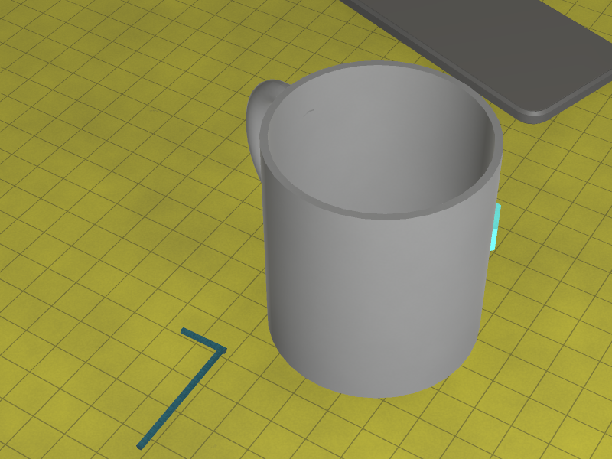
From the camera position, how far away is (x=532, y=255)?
1.833 feet

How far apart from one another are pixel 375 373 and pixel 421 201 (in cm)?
8.5

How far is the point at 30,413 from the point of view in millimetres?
500

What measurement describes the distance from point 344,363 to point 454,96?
11.1 cm

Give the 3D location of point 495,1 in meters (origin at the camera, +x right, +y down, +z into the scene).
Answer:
(0.101, -0.121, 0.680)

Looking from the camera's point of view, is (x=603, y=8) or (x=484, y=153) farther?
(x=603, y=8)

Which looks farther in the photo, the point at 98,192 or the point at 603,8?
the point at 603,8

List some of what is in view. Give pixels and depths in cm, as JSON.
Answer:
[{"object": "hex key", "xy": [188, 387], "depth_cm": 50.5}]

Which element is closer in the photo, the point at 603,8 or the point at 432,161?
the point at 432,161

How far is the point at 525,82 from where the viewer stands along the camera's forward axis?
0.632 meters

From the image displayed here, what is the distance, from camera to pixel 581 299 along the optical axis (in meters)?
0.540

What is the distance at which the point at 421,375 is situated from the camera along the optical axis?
499 millimetres

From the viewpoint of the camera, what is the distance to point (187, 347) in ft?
1.717

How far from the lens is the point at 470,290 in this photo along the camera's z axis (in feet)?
1.586

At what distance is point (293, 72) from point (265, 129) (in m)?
0.189

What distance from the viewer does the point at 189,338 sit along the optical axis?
527 millimetres

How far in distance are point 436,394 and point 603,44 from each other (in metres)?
0.240

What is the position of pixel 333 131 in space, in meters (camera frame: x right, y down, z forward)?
(0.011, -0.040, 0.514)
